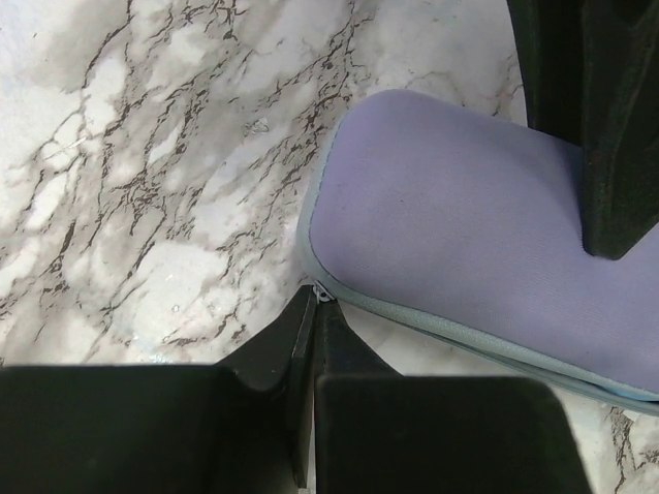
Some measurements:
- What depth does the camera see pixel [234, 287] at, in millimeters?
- Approx. 159 millimeters
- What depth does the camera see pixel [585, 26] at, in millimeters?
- Approx. 87 millimeters
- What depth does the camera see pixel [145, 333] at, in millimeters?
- Approx. 153 millimeters
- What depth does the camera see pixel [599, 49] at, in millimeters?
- Approx. 86 millimeters
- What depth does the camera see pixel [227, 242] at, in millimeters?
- Approx. 161 millimeters
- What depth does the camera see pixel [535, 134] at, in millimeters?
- Approx. 125 millimeters
